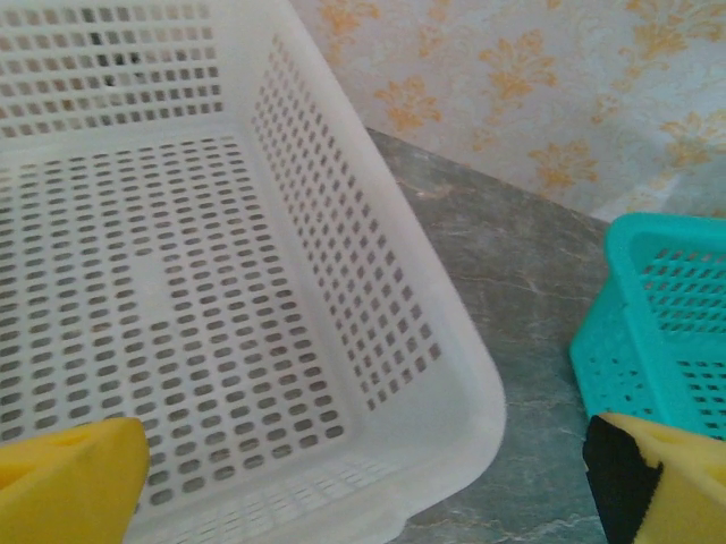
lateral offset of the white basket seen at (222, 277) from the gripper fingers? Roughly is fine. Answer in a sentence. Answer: The lateral offset of the white basket seen at (222, 277) from the gripper fingertips is 94 mm to the left.
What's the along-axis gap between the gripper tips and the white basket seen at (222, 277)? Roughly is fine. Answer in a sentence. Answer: Along the tool axis, the white basket seen at (222, 277) sits beyond the tool tip by 195 mm.
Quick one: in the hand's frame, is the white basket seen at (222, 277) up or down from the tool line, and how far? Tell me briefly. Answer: Move 59 mm down.
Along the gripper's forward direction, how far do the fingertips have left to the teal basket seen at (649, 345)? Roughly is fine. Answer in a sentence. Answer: The fingertips would draw even with the teal basket seen at (649, 345) after a forward move of 106 mm.
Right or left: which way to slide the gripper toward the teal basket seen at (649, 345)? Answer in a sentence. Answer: To bring the tool in line with the teal basket seen at (649, 345), nudge it right.
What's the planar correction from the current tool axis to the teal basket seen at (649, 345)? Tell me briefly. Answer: You'd move 135 mm to the right and 49 mm down.
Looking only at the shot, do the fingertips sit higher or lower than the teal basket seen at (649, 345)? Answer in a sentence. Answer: In the shot, the fingertips appear lower than the teal basket seen at (649, 345).
